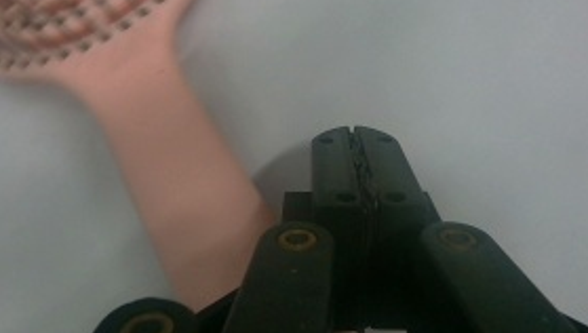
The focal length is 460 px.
From the viewpoint of this photo, the handle at 178,184 is 0.09m away.
From the viewpoint of this photo, pixel 9,74 is 0.10m away.
From the viewpoint of this photo, pixel 340,57 is 0.12m away.
